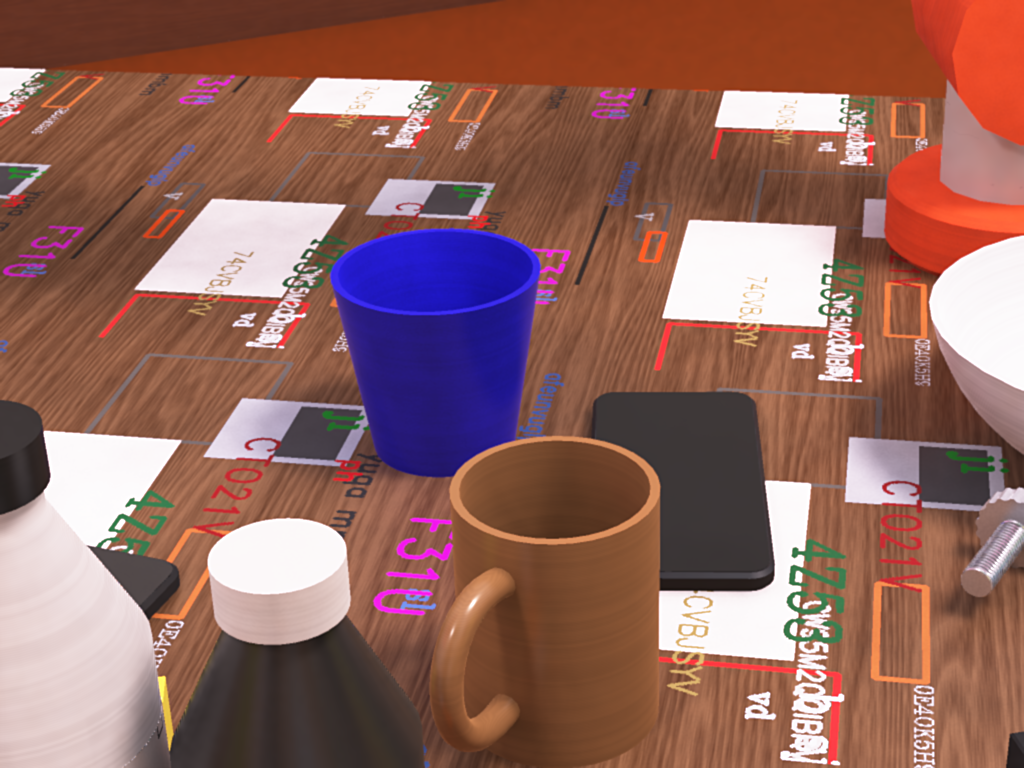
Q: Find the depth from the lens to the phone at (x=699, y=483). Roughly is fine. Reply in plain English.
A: It's about 73 centimeters away.
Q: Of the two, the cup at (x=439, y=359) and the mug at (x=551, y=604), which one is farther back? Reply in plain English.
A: The cup is deeper.
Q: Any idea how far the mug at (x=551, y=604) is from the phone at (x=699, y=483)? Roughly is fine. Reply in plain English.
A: Roughly 18 centimeters in a straight line.
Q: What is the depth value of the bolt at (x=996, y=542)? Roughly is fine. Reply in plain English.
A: Estimated at 67 centimeters.
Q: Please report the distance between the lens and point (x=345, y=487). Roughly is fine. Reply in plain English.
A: It's 76 centimeters away.
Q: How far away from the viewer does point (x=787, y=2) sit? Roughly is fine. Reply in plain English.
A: Looks like 407 centimeters.
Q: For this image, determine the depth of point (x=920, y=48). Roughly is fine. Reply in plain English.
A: That's 376 centimeters.
